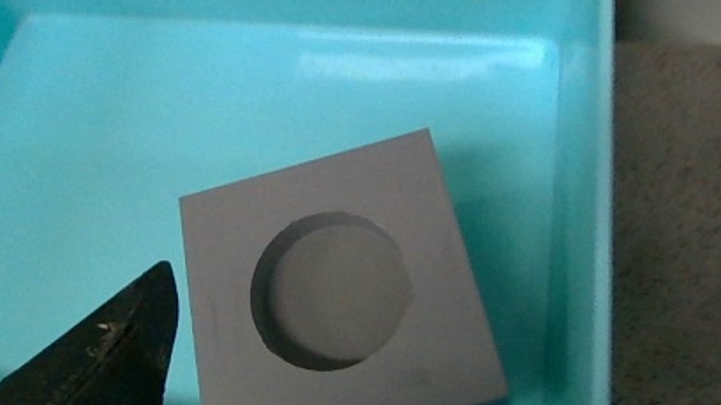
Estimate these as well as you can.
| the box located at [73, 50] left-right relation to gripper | Left. |
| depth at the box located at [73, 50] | 38.2 cm. |
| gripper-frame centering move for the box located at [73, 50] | 18.6 cm left; 8.6 cm down. |
